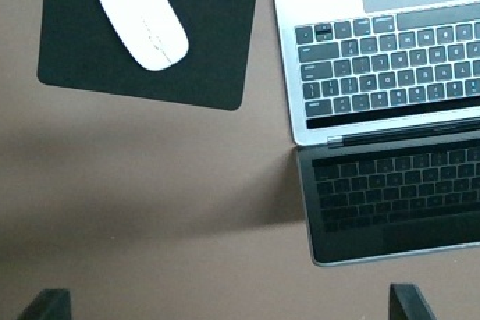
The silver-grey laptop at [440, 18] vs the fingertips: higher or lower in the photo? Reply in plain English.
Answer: The silver-grey laptop at [440, 18] is higher in the photo.
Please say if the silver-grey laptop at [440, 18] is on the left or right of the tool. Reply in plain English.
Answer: To grasp the silver-grey laptop at [440, 18], the jaws have to slide right.
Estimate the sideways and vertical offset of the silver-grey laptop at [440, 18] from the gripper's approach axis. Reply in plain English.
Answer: To line the gripper up with the silver-grey laptop at [440, 18] in its own frame, it should move 17.8 centimeters to the right and 10.4 centimeters up.
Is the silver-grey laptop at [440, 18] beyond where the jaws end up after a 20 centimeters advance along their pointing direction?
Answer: yes
